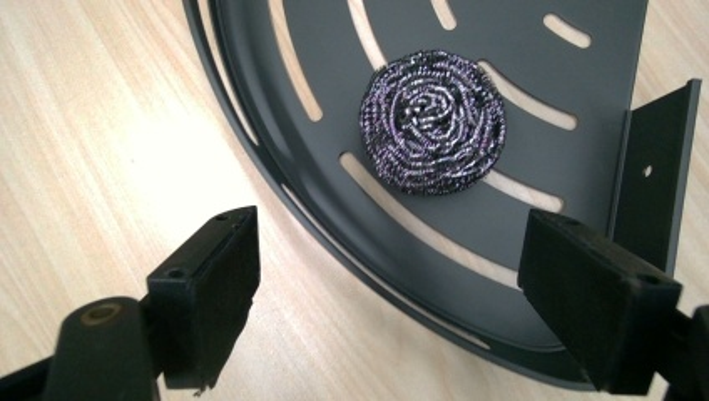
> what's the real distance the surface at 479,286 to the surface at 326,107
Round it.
Roughly 11 cm
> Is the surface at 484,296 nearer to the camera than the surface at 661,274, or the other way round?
The surface at 661,274
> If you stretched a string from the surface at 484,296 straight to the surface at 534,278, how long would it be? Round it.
Roughly 9 cm
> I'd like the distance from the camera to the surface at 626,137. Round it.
Roughly 17 cm
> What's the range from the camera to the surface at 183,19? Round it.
Roughly 19 cm
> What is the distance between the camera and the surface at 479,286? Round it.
Roughly 17 cm
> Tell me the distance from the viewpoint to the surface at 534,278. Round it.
Roughly 9 cm
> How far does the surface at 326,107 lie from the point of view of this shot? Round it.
Roughly 18 cm
